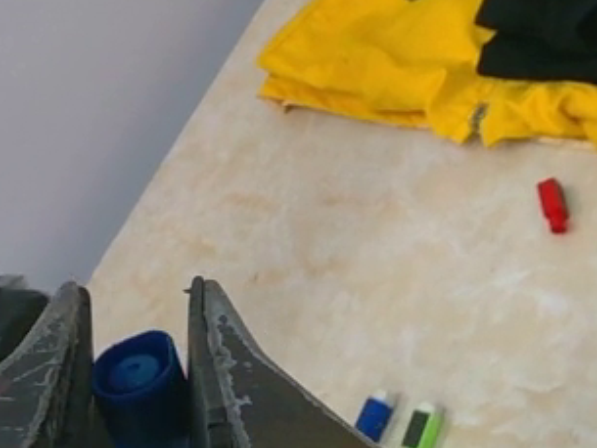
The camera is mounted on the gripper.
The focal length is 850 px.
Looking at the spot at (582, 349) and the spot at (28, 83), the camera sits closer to the spot at (582, 349).
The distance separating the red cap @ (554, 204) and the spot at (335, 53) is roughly 246mm.
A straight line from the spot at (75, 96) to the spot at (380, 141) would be 325mm long.
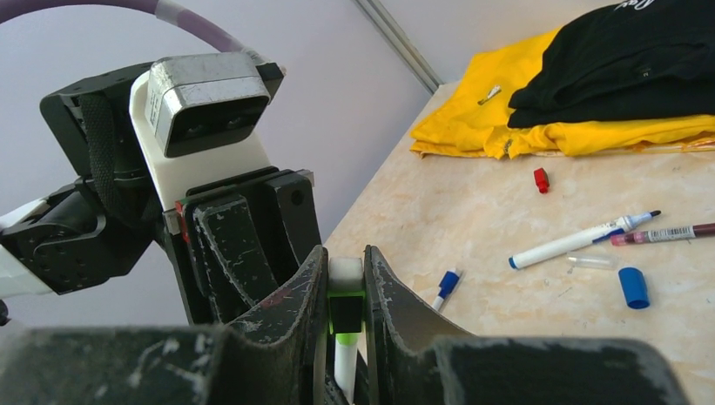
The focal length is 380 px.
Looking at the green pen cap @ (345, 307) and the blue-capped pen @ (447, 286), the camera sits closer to the green pen cap.
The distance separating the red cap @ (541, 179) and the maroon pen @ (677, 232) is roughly 155mm.
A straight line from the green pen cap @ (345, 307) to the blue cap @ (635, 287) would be 285mm long.
